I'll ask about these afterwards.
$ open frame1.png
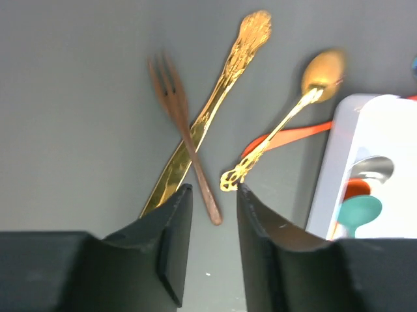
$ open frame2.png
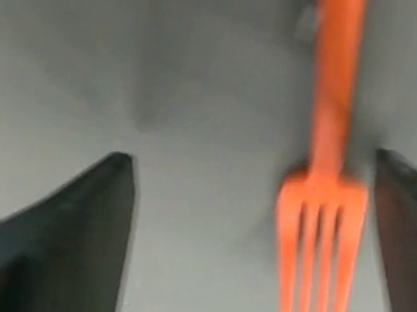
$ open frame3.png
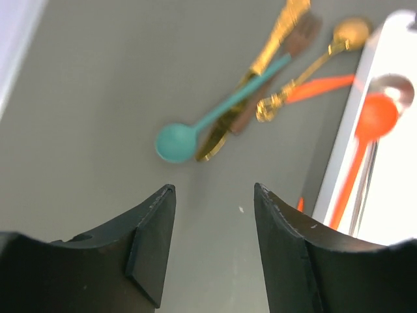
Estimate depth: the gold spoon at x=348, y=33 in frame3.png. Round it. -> about 27cm
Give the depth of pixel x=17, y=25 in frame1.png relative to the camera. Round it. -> about 20cm
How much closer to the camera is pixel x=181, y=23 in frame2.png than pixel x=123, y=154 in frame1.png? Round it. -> 10cm
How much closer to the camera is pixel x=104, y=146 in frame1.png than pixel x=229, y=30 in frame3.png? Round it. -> 6cm
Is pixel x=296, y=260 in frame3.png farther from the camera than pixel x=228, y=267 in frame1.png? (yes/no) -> no
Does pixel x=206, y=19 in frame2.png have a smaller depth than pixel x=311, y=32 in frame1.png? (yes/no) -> yes
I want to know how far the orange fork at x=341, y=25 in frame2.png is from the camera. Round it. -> about 12cm
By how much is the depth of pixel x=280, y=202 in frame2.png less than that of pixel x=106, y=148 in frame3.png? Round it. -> 13cm
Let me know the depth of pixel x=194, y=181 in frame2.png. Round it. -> about 17cm
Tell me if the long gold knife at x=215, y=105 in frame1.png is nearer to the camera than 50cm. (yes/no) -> yes
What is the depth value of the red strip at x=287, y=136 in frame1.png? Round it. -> about 24cm
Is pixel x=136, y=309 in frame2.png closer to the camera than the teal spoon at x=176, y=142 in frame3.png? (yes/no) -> yes
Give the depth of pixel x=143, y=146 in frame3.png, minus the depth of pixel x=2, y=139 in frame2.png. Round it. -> 12cm
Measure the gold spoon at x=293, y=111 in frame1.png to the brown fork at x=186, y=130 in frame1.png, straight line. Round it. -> about 10cm
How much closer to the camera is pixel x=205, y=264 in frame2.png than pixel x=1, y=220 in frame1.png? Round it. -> 4cm
